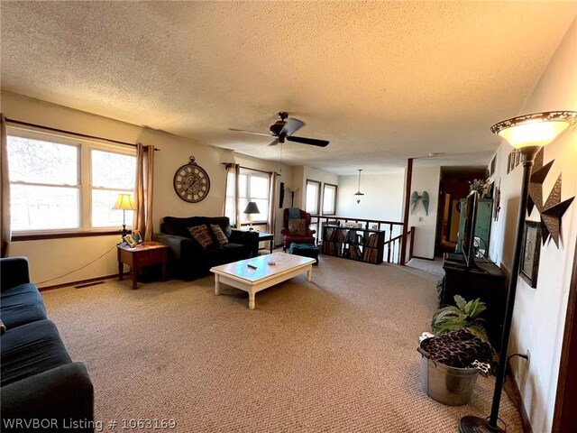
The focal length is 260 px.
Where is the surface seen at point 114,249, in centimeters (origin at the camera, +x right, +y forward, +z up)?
(-266, 389, -50)

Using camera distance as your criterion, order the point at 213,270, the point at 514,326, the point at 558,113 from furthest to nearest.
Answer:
the point at 213,270 → the point at 514,326 → the point at 558,113

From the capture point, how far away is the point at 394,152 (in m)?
5.07

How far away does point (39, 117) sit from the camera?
3090 millimetres

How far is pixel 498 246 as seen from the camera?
10.5 ft

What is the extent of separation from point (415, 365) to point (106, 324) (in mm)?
2851

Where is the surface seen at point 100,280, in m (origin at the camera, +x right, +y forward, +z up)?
(-2.73, 3.70, -0.94)

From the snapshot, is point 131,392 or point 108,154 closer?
point 131,392

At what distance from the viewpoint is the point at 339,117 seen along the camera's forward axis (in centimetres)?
319

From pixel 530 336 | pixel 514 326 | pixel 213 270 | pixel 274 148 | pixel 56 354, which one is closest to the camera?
pixel 56 354

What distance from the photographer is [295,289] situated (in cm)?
372

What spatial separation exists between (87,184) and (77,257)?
3.34 ft

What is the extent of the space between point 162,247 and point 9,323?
7.02 feet

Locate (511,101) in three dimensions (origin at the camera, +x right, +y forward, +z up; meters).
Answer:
(2.20, 2.52, 1.13)

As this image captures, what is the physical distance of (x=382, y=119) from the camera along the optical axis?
322cm

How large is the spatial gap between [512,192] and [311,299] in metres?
2.56

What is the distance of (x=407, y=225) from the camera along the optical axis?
615cm

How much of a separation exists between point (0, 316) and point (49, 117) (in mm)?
2588

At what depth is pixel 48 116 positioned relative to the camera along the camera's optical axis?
315 centimetres

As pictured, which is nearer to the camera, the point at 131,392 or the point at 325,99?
the point at 131,392

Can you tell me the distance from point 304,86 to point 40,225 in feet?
12.2

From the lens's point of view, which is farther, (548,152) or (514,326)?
(514,326)

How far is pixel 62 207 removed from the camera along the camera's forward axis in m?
3.43
